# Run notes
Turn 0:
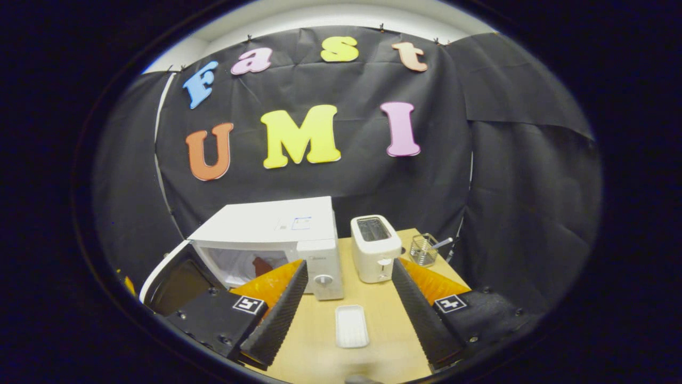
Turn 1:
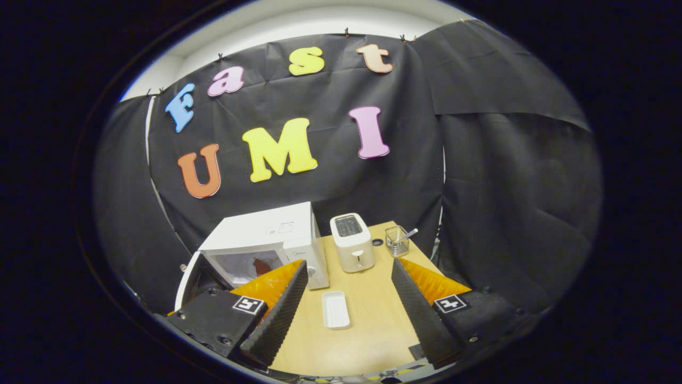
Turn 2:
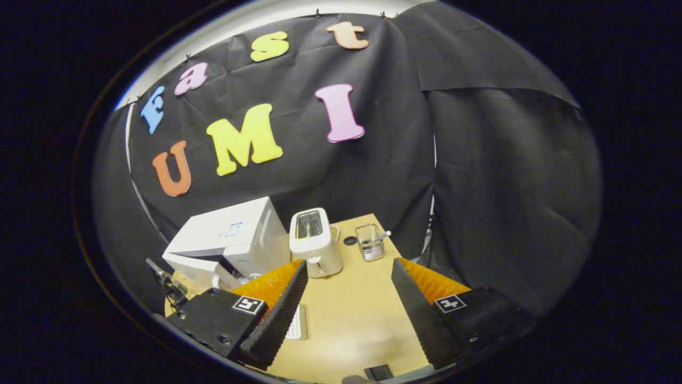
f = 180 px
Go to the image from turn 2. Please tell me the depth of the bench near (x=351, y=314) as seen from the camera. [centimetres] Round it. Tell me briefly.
Depth: 36 centimetres.

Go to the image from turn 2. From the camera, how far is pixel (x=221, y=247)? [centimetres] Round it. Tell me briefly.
33 centimetres, roughly.

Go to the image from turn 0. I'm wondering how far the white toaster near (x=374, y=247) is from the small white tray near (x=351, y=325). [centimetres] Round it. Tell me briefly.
approx 25 centimetres

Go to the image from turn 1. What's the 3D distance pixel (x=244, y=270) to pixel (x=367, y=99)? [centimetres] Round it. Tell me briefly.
Close to 109 centimetres.

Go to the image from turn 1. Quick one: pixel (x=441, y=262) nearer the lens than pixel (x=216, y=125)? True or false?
false

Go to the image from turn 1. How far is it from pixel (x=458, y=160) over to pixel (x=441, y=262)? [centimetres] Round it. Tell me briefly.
97 centimetres

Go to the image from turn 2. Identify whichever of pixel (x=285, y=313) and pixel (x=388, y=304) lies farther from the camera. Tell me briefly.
Pixel (x=388, y=304) sits farther back.

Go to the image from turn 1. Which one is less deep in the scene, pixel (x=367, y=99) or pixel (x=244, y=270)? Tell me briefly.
It's pixel (x=244, y=270).

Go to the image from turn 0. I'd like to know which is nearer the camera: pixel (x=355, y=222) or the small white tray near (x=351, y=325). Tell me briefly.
That would be the small white tray near (x=351, y=325).

